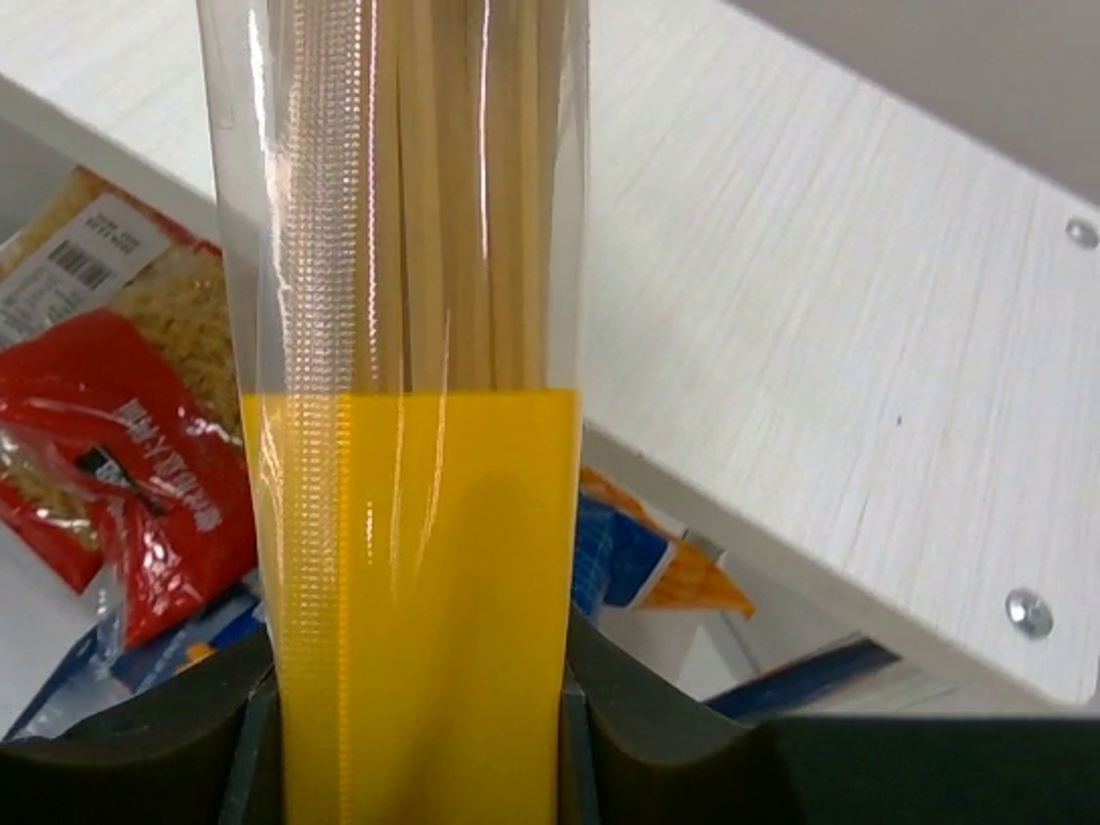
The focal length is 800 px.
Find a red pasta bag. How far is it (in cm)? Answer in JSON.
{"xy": [81, 395], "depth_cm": 37.1}
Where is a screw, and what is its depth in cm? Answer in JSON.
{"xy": [1030, 615], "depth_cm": 18.7}
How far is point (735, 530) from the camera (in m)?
0.19
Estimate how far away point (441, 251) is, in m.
0.09
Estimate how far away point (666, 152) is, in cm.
23.6
